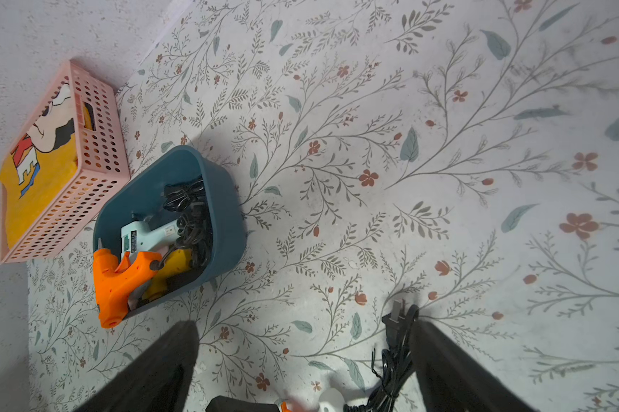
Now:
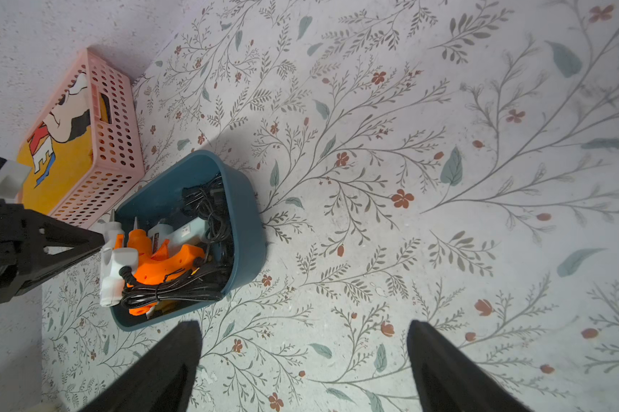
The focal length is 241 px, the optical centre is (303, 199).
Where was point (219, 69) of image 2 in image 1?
[198, 73]
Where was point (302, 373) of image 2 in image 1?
[286, 351]
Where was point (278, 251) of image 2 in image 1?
[259, 238]
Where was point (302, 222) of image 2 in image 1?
[280, 208]
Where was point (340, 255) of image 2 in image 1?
[316, 235]
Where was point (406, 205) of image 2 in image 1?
[371, 184]
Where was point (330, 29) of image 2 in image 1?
[298, 30]
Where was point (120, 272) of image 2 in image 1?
moved
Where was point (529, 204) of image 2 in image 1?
[475, 171]
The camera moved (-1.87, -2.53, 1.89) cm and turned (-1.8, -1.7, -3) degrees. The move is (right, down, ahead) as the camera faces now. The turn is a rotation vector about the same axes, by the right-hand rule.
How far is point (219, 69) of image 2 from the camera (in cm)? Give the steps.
Match in image 1: (198, 73)
Lens distortion: small, but non-square pixels can throw off triangulation
Depth: about 39.3 cm
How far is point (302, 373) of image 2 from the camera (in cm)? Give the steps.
Match in image 1: (286, 351)
Lens distortion: small, but non-square pixels can throw off triangulation
Depth: about 26.4 cm
